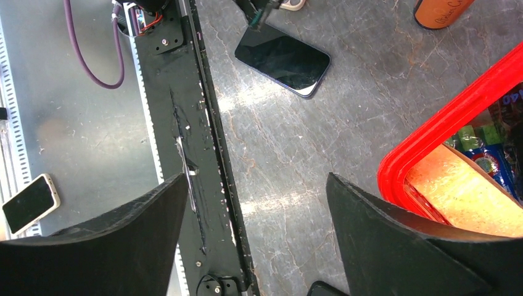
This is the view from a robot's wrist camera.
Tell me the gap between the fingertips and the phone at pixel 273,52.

31.4 cm

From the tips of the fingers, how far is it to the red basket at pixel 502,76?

13.9 cm

